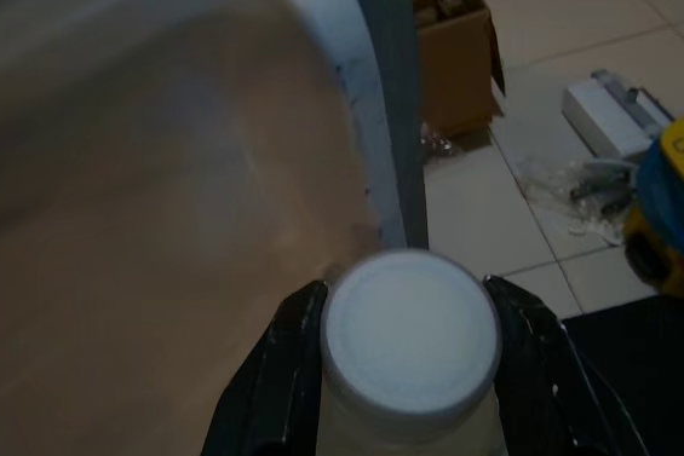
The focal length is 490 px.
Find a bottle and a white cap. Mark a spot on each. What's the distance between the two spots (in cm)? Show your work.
Bottle: pixel (411, 429), depth ≈ 8.0 cm
White cap: pixel (411, 344), depth ≈ 8.5 cm
Gap across the image ≈ 1.3 cm
Depth gap = 8.5 − 8.0 = 0.5 cm
Distance = √(gap across the image² + depth gap²) = √(1.3² + 0.5²) = 1.4 cm
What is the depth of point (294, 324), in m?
0.084
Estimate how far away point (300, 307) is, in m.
0.089
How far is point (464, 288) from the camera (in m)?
0.093
